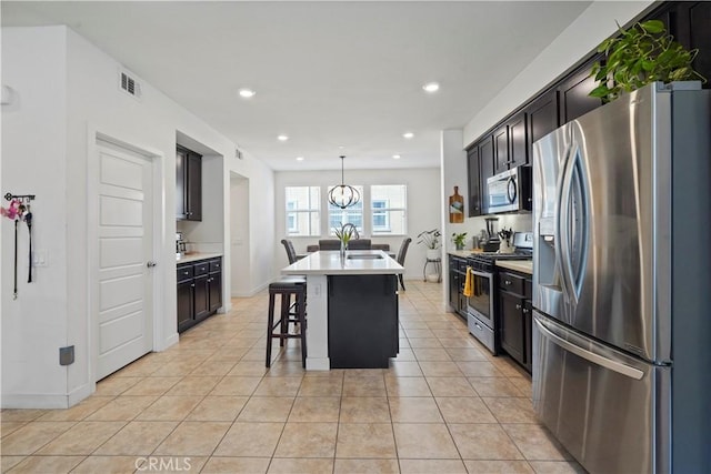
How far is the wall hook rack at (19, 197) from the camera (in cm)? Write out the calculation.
Edges: (3, 197), (35, 197)
True size ≈ 22.4 cm
Size in pixels = 35 − 3 = 32 px
Focal length ≈ 350 px
Depth = focal length × true size ÷ size in pixels = 350 × 22.4 ÷ 32 = 245.0 cm
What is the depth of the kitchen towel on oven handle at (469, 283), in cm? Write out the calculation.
Edges: (468, 266), (468, 297)
True size ≈ 33.6 cm
Size in pixels = 297 − 266 = 31 px
Depth = focal length × true size ÷ size in pixels = 350 × 33.6 ÷ 31 = 379.4 cm
